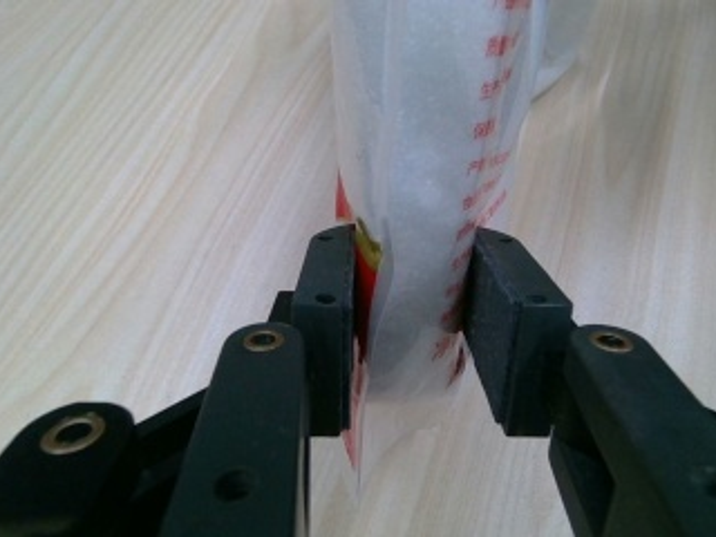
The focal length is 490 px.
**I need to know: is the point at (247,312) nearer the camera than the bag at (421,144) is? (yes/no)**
No

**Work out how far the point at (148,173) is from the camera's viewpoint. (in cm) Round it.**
24 cm

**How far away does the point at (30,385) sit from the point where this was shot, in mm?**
191 mm

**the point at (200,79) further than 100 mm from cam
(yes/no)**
Yes

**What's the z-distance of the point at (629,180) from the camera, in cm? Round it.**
21 cm

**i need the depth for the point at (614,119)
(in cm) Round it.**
23 cm

